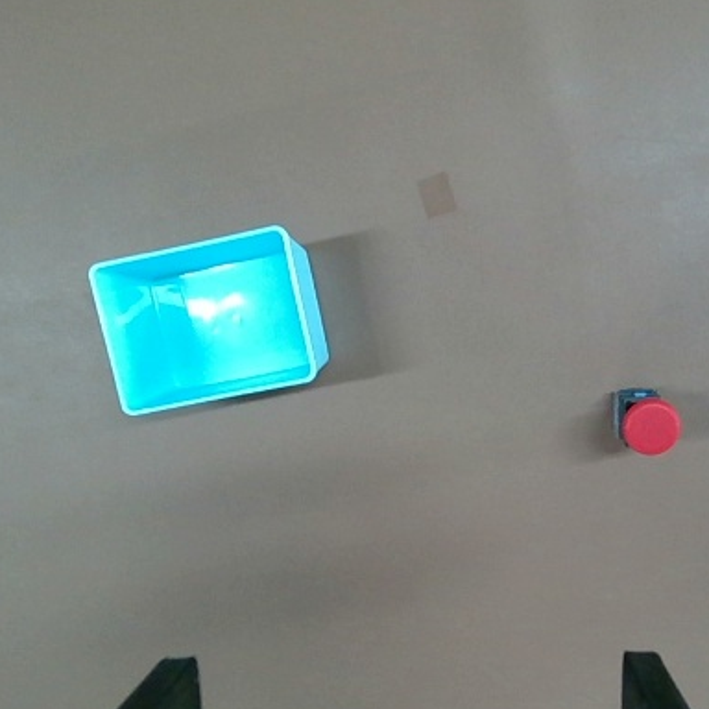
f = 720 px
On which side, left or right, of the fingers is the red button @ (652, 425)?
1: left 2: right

2: right

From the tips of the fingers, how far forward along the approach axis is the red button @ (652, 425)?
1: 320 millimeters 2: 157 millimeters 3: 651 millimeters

1: 320 millimeters

